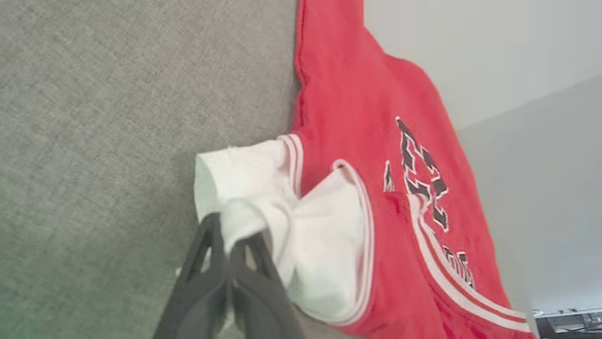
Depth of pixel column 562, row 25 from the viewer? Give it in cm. 62.6 centimetres
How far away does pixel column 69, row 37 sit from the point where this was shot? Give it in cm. 12.0 centimetres
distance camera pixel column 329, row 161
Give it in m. 0.205 metres
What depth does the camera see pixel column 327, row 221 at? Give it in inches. 5.7 inches
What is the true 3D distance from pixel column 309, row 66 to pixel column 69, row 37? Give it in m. 0.141 metres
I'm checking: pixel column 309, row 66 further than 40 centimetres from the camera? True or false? false
